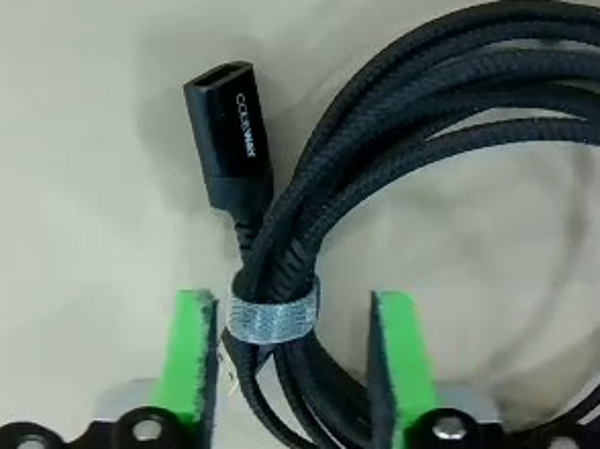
The distance from the camera to the spot at pixel 96,345 is 19.9cm.
The distance between the lens and the spot at pixel 282,139 is 17.0cm.
From the lens, the spot at pixel 574,270 is about 18.3cm away.
Looking through the camera, the spot at pixel 309,98 is about 16.6cm away.
From where the picture was taken, the spot at pixel 286,60 is about 16.2cm away.
